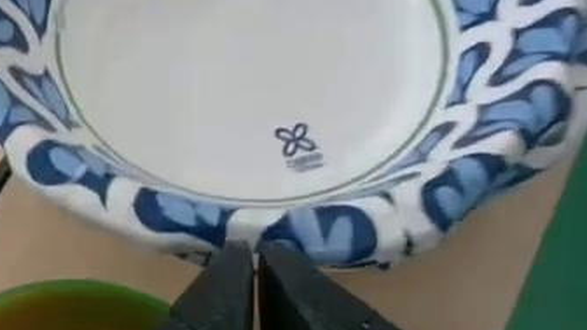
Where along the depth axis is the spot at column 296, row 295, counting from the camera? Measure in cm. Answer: 8.1
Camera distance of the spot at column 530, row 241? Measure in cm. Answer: 22.5
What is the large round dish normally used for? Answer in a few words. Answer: Serving or holding food
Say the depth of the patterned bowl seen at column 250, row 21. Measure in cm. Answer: 20.2
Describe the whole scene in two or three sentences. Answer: A large white dish with a blue leafy pattern around its rim sits on a light brown surface, with a small dark four-looped logo near its middle. Part of a rounded green object shows at the bottom left, and a flat green area runs along the right edge. The dark fingers of a gripper reach in from the bottom of the view.
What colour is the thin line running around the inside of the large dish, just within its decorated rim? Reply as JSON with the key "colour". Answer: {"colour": "green"}
